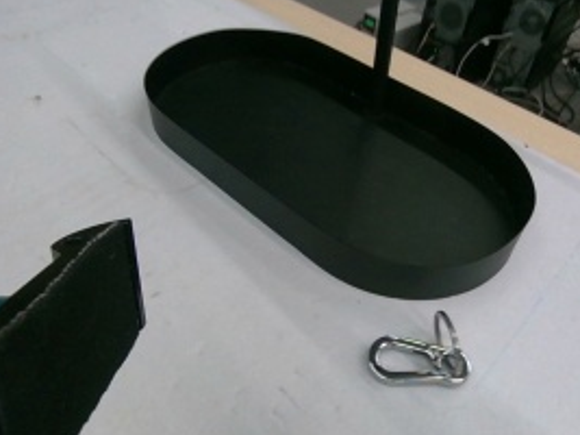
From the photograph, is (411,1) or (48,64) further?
(411,1)

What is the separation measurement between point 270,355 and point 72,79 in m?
0.30

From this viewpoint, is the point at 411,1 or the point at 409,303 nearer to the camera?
the point at 409,303

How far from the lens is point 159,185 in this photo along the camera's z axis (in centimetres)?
31.0

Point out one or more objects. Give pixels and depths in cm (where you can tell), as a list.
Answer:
- carabiner clip (418, 357): 22.6 cm
- black oval tray (211, 146)

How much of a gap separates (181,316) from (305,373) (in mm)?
70

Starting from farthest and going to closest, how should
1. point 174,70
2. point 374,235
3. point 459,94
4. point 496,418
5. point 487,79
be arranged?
point 487,79 → point 459,94 → point 174,70 → point 374,235 → point 496,418

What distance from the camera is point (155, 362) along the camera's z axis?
225mm

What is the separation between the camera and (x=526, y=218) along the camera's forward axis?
0.877 ft

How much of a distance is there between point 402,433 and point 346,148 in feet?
0.65

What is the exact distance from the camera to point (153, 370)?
0.729ft

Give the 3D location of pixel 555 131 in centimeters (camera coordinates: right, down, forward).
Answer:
(22.9, -7.4, 39.4)

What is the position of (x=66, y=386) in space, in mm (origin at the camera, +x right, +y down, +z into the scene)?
(-32, 24, 69)

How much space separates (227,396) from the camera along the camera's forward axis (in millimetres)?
214

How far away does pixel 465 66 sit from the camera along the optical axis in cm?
158.3

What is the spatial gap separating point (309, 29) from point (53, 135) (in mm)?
286

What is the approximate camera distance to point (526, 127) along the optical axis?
0.40 m

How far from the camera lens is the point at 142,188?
0.31 meters
